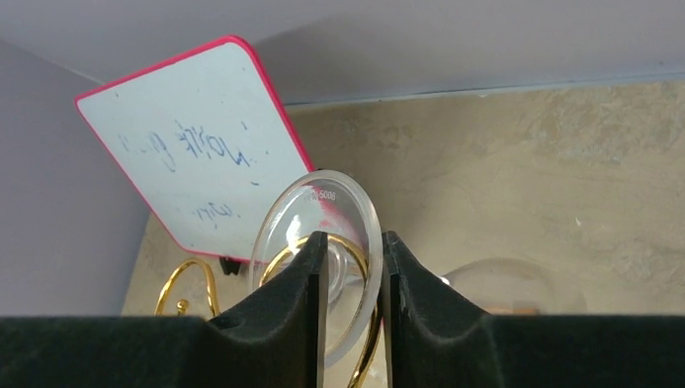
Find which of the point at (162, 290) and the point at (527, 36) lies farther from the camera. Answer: point at (162, 290)
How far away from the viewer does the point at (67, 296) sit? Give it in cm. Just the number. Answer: 85.4
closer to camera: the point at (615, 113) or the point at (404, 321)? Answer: point at (404, 321)
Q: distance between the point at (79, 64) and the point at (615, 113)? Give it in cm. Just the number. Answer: 83.8
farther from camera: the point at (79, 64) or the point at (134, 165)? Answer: point at (79, 64)
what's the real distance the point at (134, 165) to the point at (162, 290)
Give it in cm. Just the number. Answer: 23.1
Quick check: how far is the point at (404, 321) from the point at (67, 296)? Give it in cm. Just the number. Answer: 96.1
